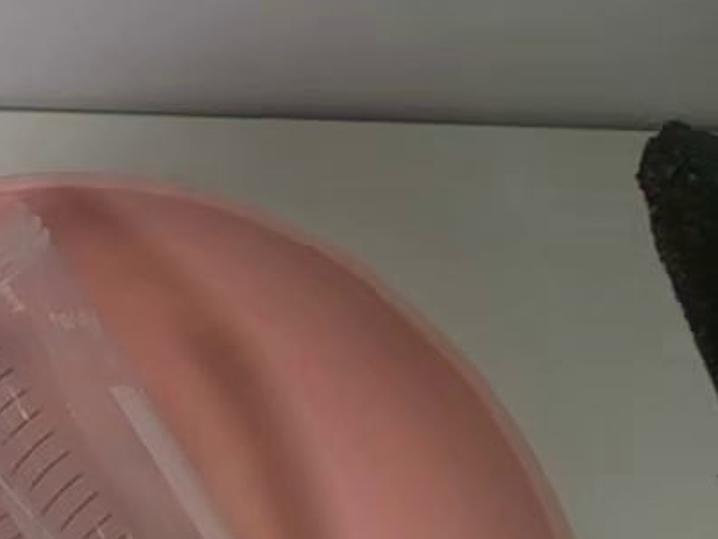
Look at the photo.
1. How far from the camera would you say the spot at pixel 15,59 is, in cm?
About 26 centimeters.
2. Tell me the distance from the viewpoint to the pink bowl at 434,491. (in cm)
About 20 centimeters.
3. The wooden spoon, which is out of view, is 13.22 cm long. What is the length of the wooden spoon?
13.22 cm
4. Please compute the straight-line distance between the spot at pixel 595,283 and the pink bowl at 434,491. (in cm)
About 10 centimeters.
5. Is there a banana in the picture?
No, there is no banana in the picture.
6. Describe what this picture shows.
A pink bowl-like container with a clear plastic piece bearing dark markings at the left sits on a pale surface, with a dark rough-textured object at the right edge.
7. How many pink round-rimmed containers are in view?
There is one pink round-rimmed container in view.
